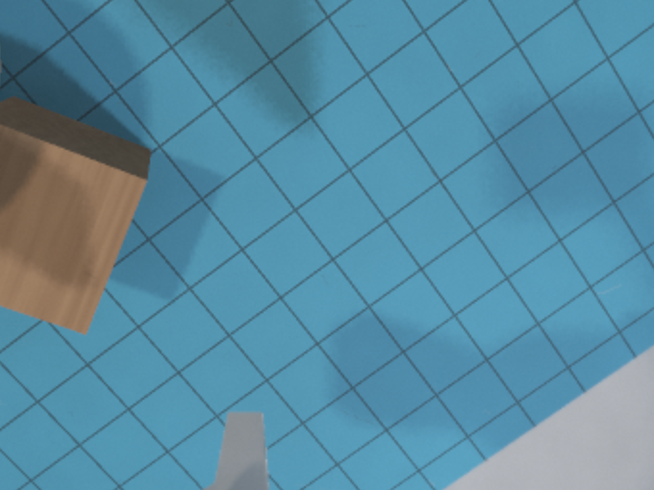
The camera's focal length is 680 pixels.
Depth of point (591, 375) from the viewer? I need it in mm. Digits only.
245

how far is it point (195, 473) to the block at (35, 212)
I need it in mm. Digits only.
115

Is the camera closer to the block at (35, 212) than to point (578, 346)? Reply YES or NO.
YES

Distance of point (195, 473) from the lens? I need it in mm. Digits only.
224

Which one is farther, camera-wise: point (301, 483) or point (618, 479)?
point (618, 479)

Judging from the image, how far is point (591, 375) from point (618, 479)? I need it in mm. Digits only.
945

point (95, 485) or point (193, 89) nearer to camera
point (193, 89)

